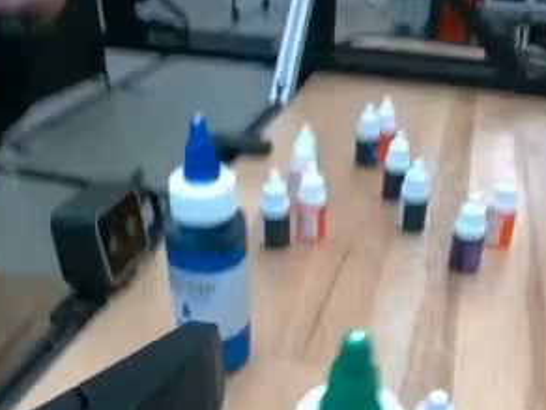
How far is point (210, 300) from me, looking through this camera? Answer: 26.3 cm
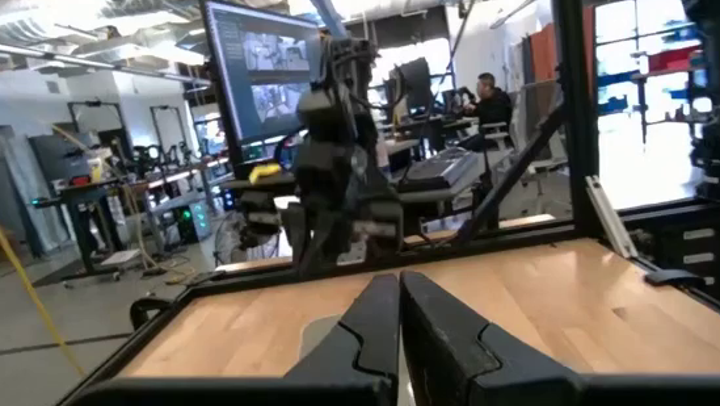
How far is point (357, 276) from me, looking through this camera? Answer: 74.6 cm
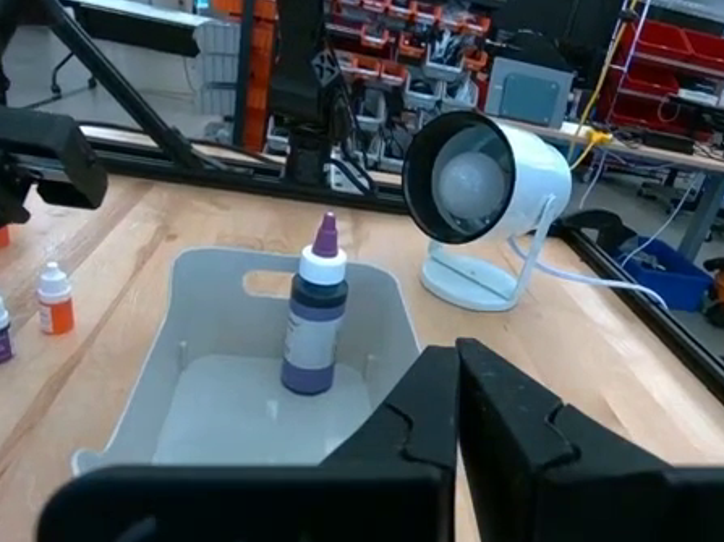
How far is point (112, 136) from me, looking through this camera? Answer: 72.1 cm
